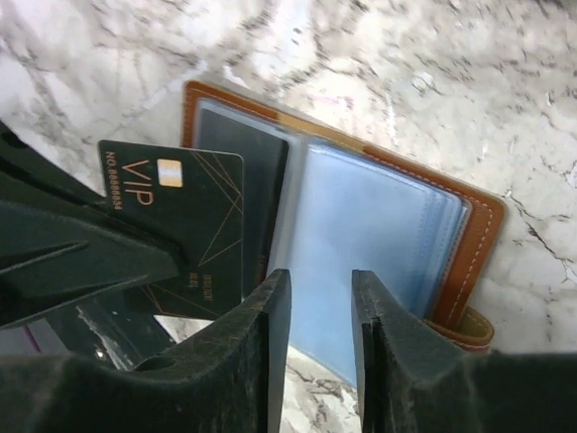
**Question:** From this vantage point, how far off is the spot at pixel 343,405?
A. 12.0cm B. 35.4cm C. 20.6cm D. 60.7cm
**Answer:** C. 20.6cm

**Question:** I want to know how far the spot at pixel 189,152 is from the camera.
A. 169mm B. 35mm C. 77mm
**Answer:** A. 169mm

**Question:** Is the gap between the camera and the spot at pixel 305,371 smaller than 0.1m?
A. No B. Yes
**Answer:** A. No

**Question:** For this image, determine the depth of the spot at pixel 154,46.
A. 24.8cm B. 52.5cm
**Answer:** A. 24.8cm

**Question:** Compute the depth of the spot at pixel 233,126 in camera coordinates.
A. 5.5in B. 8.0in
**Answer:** B. 8.0in

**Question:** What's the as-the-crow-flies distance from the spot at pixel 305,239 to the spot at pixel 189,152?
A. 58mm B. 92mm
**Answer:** A. 58mm

